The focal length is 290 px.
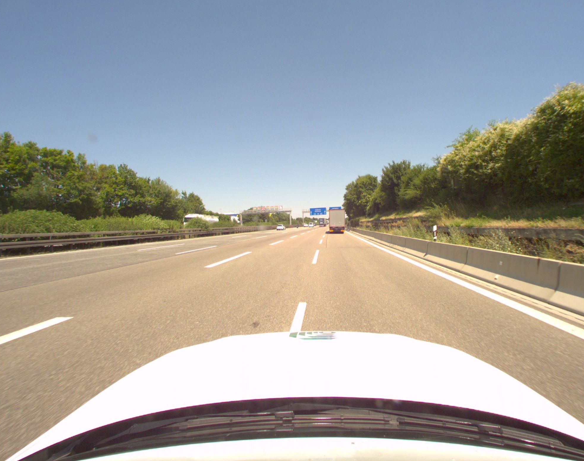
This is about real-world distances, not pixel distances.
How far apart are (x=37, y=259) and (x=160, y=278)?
397 inches

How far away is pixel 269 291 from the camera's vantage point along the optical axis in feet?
22.3

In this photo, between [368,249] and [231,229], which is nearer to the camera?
[368,249]

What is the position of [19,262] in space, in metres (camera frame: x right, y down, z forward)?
(-11.82, 1.38, 13.26)

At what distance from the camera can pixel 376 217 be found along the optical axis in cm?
3783

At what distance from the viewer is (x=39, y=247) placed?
63.2ft

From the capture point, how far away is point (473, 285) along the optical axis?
6945 mm

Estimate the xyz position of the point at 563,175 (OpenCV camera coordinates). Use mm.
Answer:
(9029, -1798, 8923)

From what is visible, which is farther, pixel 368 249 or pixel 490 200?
pixel 368 249

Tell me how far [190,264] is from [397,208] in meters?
24.0

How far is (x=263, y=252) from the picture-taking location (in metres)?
16.6

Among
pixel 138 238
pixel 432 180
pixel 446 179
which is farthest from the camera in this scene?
pixel 138 238

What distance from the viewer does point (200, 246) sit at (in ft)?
71.2

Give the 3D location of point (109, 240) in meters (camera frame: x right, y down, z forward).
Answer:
(-13.55, 0.74, 22.35)

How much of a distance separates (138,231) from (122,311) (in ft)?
75.4

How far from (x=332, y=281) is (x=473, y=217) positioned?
9554 mm

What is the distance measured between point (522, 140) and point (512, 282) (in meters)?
6.67

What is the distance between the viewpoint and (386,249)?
1751 cm

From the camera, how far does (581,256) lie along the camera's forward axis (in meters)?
5.76

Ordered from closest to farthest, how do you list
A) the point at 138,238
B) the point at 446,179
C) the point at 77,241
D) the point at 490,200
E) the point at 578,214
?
1. the point at 578,214
2. the point at 490,200
3. the point at 446,179
4. the point at 77,241
5. the point at 138,238

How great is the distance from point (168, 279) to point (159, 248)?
13520 millimetres

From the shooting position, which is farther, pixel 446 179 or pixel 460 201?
pixel 446 179

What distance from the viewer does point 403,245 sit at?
52.6ft
